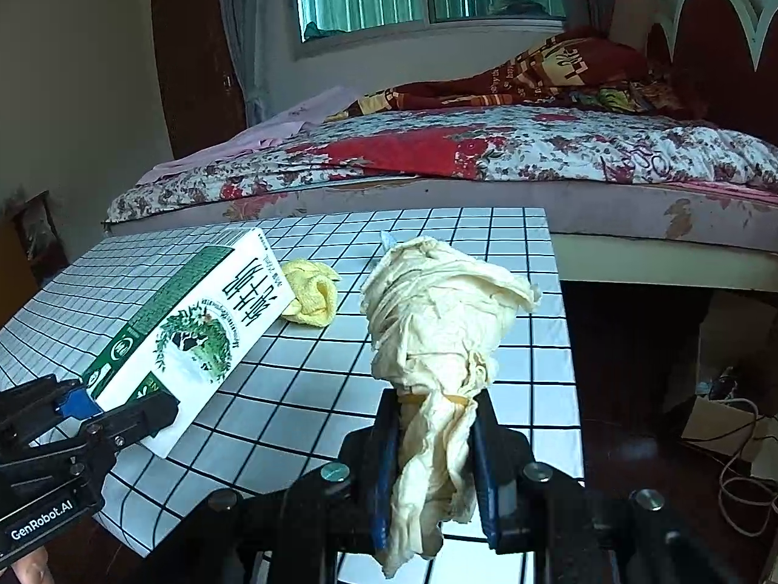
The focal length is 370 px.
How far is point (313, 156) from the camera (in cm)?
65.2
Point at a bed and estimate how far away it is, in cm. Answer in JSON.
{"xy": [488, 154], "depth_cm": 57.3}
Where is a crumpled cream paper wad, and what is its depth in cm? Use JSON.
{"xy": [439, 324], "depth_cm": 10.4}
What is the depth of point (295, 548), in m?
0.05
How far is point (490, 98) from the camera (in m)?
1.20
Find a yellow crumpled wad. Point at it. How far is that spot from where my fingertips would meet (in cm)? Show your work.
Where the fingertips would meet: pixel (433, 409), depth ≈ 12.9 cm
Yellow crumpled wad: pixel (309, 297), depth ≈ 30.8 cm
Forward = object depth - fingertip depth = 30.8 - 12.9 = 17.9 cm
Right of the fingertips ≈ -10.5 cm
Down from the fingertips ≈ -4.4 cm
Straight-line distance = √(forward² + right² + down²) = √(17.9² + (-10.5)² + (-4.4)²) = 21.2 cm
